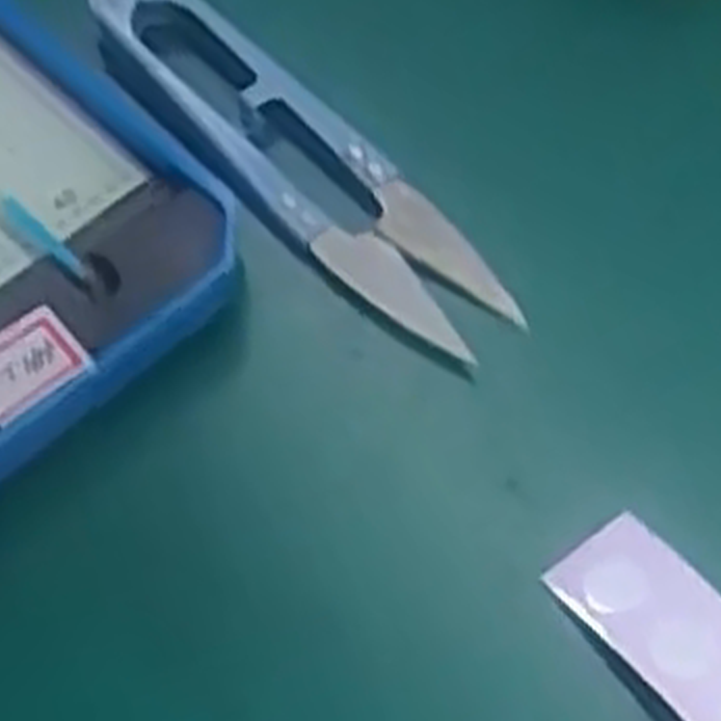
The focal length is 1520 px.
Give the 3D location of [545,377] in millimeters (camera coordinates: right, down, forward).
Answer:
(30, 3, 249)

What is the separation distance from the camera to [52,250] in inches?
10.09

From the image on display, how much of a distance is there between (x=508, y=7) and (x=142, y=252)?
11.1 centimetres

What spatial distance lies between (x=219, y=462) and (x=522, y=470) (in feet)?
0.163

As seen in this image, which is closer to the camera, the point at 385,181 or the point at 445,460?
the point at 445,460

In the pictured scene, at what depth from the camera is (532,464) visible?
239 mm

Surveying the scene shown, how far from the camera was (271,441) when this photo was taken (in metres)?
0.248

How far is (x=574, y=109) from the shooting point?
0.982 ft

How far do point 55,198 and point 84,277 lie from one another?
1.8 centimetres

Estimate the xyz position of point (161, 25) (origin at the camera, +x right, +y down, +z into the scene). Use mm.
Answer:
(-38, -63, 286)

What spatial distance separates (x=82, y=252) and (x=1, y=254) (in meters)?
0.014

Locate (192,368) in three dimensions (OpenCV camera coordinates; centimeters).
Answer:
(-2.8, 0.1, 25.1)

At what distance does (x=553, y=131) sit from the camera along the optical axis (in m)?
0.297

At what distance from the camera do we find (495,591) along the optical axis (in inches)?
9.01

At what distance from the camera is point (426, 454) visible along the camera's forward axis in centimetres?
24.0

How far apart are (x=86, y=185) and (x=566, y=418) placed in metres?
0.091

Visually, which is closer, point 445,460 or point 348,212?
point 445,460

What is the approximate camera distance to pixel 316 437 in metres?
0.246

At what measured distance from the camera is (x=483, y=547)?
23.2 centimetres

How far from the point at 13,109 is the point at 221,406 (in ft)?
0.226
